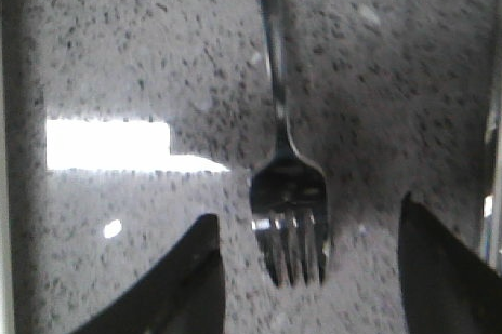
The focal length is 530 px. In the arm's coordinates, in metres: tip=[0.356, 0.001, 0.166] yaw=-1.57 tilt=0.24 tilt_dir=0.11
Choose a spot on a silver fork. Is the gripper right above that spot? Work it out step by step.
Silver fork: at (283, 181)
Where the gripper would land: (317, 185)
Offset right in the picture ≈ -0.011 m
Offset up in the picture ≈ 0.001 m
Picture right, in the arm's axes = (cos(yaw), sin(yaw)) = (cos(-1.57), sin(-1.57)) = (0.001, -1.000)
Picture up, in the arm's axes = (-sin(yaw), cos(yaw)) = (1.000, 0.001)
Move = offset right × picture right + offset up × picture up = -0.011 × (0.001, -1.000) + 0.001 × (1.000, 0.001) = (0.001, 0.011) m
Target = tip + move = (0.356, 0.001) + (0.001, 0.011) = (0.357, 0.012) m
Distance to move = √(0.001² + 0.011²) = 0.011 m
Lined up (within 0.02 m)? 0.011 < 0.02, so yes
